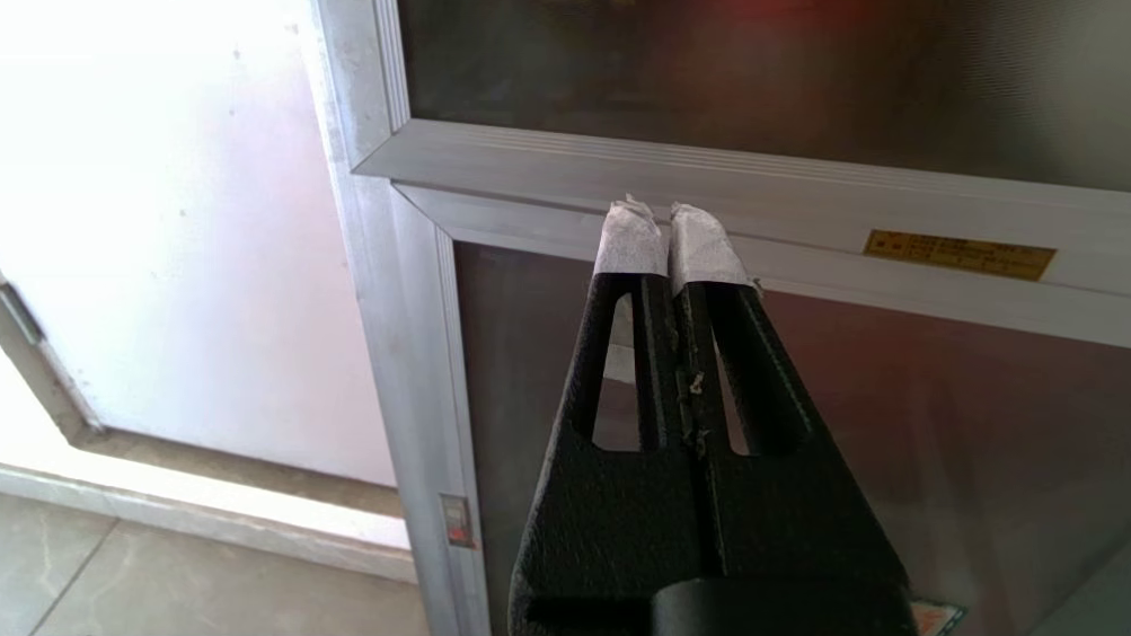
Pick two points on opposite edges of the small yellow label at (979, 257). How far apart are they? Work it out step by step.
Real span ≈ 9.0 cm
Opposite edges: (865, 245), (1048, 265)
Span in the image = √((1048 - 865)² + (265 - 245)²) = 184 px
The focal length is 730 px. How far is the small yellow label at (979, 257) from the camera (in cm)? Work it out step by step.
Depth = focal length × real span / span in the image = 730 × 9.0 / 184 = 35.7 cm
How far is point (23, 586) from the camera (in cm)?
109.9
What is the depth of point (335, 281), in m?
0.795
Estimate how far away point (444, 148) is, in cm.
38.7
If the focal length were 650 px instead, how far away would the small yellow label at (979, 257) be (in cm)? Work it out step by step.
Depth = focal length × real span / span in the image = 650 × 9.0 / 184 = 31.8 cm
